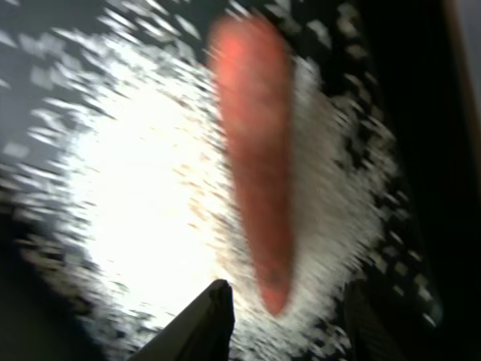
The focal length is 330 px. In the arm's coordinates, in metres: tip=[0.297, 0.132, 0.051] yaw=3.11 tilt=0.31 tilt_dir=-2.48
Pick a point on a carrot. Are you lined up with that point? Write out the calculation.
Carrot: at (251, 61)
Where the gripper would land: (260, 239)
Error right in the image ≈ -0.004 m
Error up in the image ≈ 0.068 m
Image right, in the arm's axes = (cos(yaw), sin(yaw)) = (cos(3.11), sin(3.11)) = (-1.000, 0.032)
Image up, in the arm's axes = (-sin(yaw), cos(yaw)) = (-0.032, -1.000)
Move = error right × image right + error up × image up = -0.004 × (-1.000, 0.032) + 0.068 × (-0.032, -1.000) = (0.002, -0.068) m
Target = tip + move = (0.297, 0.132) + (0.002, -0.068) = (0.299, 0.064) m
Distance to move = √(0.002² + (-0.068)²) = 0.068 m
Lined up (within 0.02 m)? 0.068 ≥ 0.02, so no
